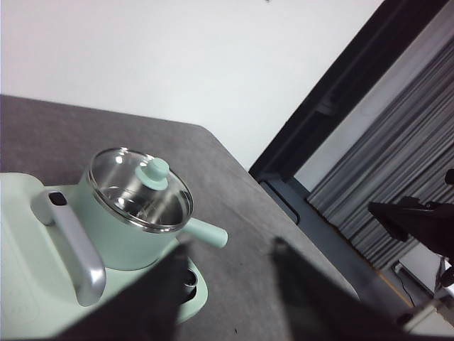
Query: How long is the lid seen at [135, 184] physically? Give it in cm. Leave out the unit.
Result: 15.3
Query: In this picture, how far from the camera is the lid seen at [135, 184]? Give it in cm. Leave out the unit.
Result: 43.7
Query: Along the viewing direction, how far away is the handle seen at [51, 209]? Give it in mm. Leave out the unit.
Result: 360
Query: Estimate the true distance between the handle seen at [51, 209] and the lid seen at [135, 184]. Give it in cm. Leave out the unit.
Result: 10.6
